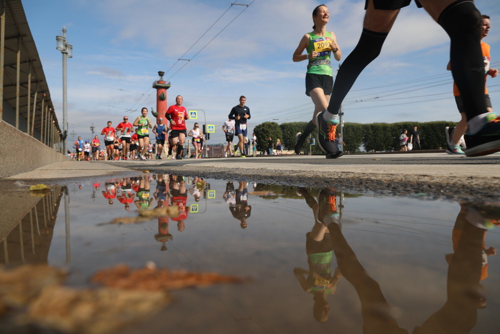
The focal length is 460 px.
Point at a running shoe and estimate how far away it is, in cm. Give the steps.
Position in the image: (326, 133)
Edges: (323, 110), (330, 154)
Apparent span = √((330 − 323)² + (154 − 110)²) = 45 px
Physical span ≈ 19.3 cm
Depth = focal length × physical span ÷ apparent span = 460 × 19.3 ÷ 45 = 197.3 cm
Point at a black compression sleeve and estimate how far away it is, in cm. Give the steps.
Position in the image: (355, 66)
Edges: (328, 110), (376, 32)
Apparent span = √((376 − 328)² + (110 − 32)²) = 92 px
Physical span ≈ 32.7 cm
Depth = focal length × physical span ÷ apparent span = 460 × 32.7 ÷ 92 = 163.5 cm
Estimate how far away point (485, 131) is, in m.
1.225
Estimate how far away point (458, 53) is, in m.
1.231
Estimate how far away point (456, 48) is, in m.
1.232
